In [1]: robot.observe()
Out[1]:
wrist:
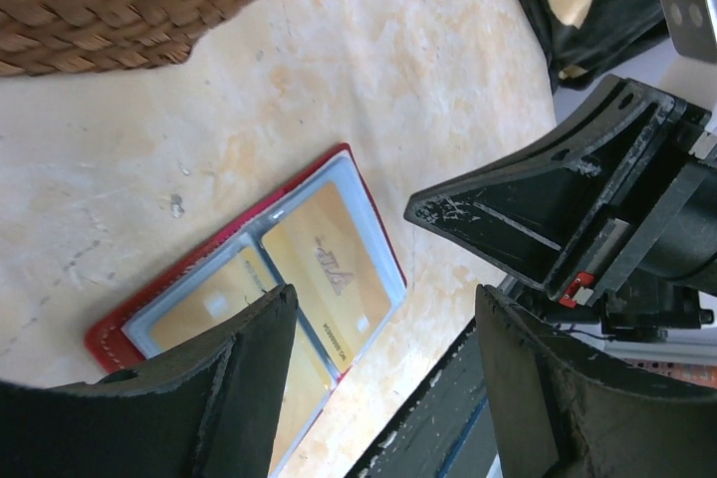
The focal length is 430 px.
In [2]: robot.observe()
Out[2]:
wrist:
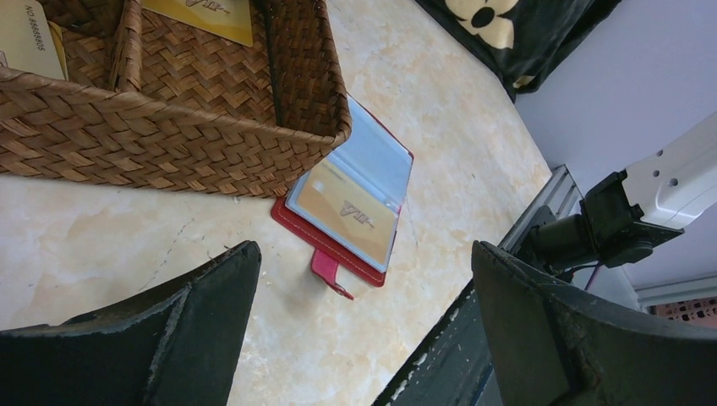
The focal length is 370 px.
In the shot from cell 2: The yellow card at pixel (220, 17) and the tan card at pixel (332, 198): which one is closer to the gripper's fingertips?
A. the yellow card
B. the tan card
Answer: B
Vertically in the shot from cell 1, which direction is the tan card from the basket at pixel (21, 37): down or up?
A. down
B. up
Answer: A
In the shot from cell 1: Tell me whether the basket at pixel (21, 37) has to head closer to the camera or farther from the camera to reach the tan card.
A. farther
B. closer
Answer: A
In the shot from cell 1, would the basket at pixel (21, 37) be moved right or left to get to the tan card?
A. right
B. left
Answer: A
